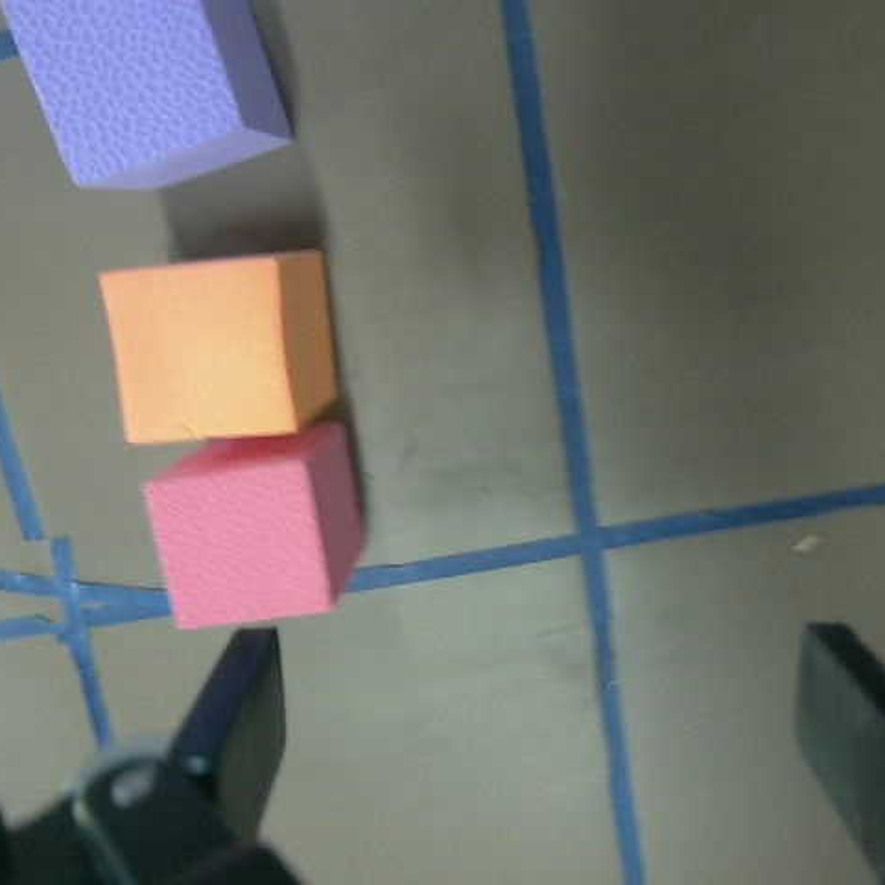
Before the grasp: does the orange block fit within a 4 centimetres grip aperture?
No

